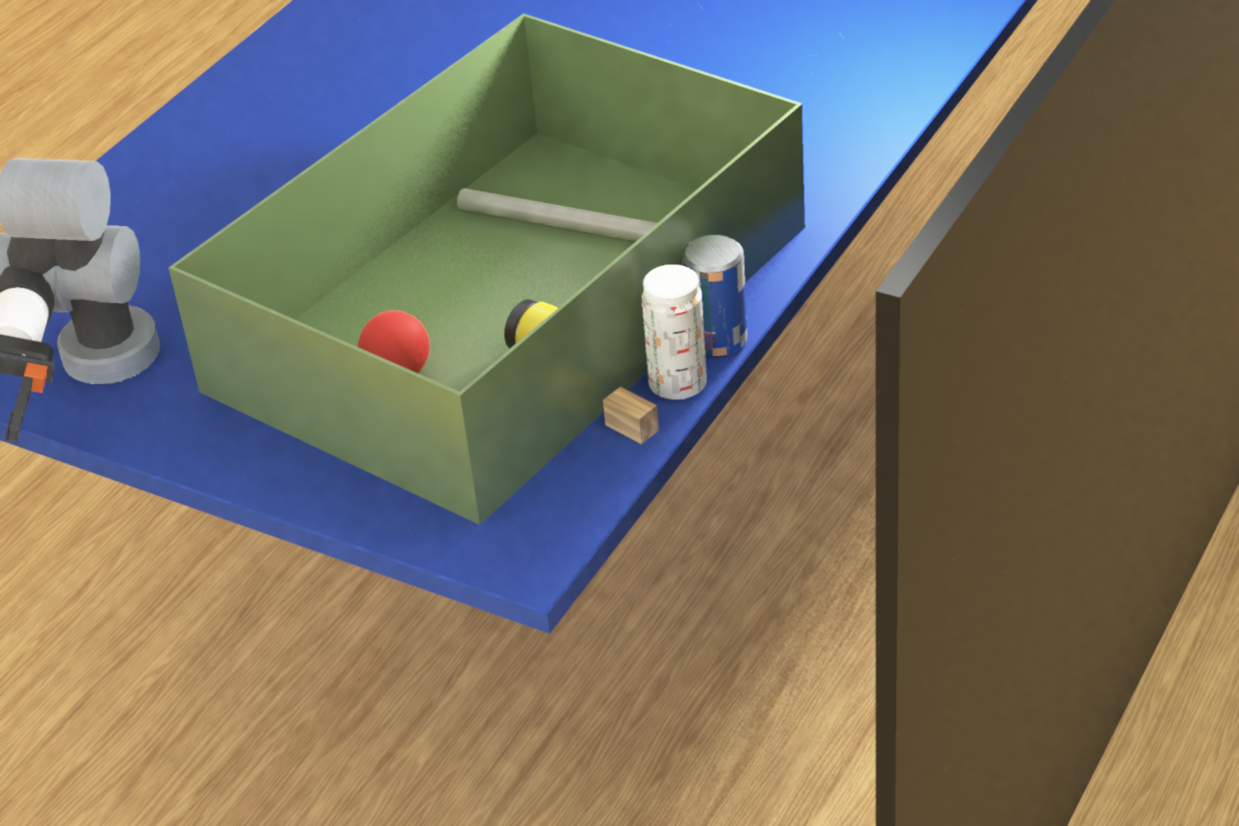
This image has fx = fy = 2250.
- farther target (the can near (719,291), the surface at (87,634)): the surface at (87,634)
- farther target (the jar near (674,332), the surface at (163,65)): the surface at (163,65)
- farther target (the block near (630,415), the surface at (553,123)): the surface at (553,123)
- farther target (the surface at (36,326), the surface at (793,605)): the surface at (793,605)
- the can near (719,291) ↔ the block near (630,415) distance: 0.6 ft
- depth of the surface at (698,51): 9.7 ft
